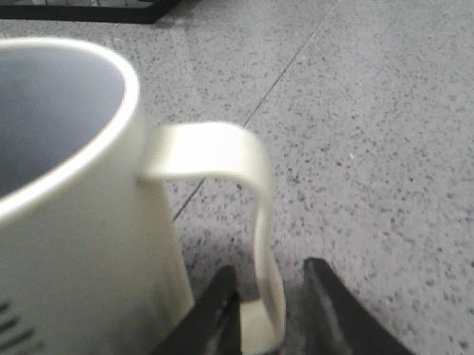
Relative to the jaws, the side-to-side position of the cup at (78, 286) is 3.5 cm to the left.
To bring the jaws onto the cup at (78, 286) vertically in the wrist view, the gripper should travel 2.3 cm up.
